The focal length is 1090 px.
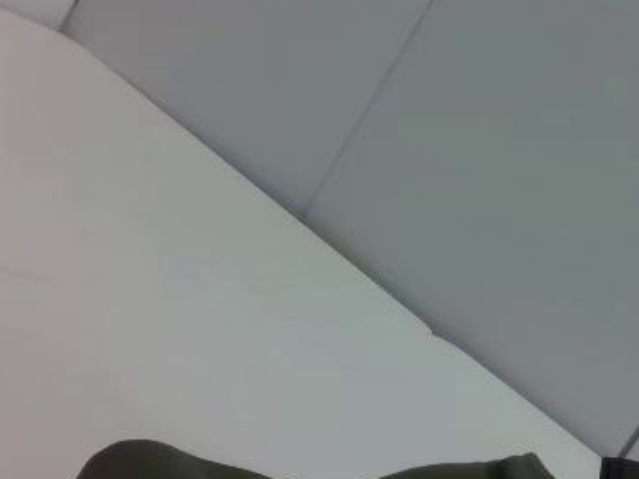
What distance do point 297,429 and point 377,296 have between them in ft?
1.319

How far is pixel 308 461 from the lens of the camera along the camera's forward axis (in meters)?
0.534

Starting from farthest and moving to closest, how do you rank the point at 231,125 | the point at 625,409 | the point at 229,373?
the point at 231,125 > the point at 625,409 > the point at 229,373

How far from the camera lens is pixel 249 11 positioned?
1.119 m

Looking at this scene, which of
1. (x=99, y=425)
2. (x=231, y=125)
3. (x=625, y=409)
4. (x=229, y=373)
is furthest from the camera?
(x=231, y=125)

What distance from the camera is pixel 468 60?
38.72 inches

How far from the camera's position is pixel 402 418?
68.0cm

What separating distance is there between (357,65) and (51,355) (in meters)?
0.619

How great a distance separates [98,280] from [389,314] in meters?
0.361

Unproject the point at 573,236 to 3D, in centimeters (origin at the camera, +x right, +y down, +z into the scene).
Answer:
(21.4, -0.2, 91.5)

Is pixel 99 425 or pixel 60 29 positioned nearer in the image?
pixel 99 425

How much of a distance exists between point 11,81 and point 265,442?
0.511m

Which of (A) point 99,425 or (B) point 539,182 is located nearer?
(A) point 99,425

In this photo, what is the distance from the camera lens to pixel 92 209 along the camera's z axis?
28.41 inches

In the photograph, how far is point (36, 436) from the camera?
0.418m

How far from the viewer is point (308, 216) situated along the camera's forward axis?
106.1 centimetres

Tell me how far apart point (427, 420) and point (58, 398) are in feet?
1.017

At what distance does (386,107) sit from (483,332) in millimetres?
234

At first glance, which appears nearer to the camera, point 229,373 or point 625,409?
point 229,373

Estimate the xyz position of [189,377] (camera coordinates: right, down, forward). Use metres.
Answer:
(-0.064, 0.069, 0.551)

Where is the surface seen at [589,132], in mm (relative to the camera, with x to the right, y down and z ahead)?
(228, -91, 916)

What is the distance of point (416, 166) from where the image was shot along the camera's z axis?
39.43 inches

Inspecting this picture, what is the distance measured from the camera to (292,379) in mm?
634
